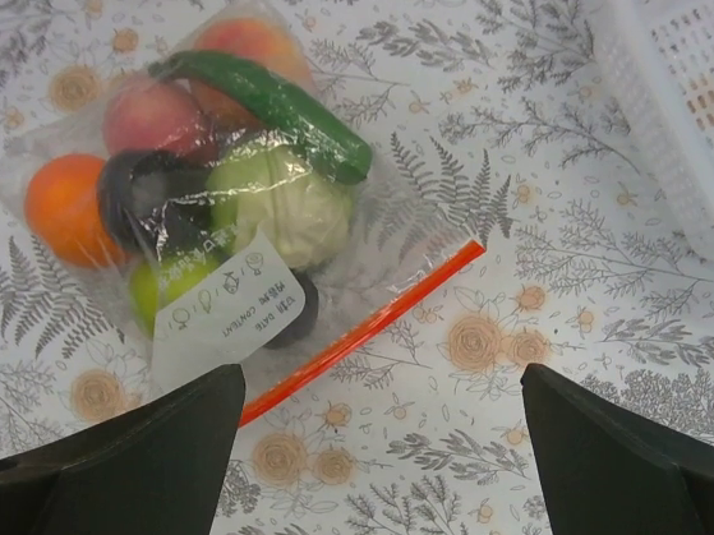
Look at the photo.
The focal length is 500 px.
- Reading the camera's view from left to right, is the gripper reached before the pale green round fruit @ (143, 286)?
= no
- Is the part of the bag @ (225, 217) lost if only the right half of the frame is kept?
= yes
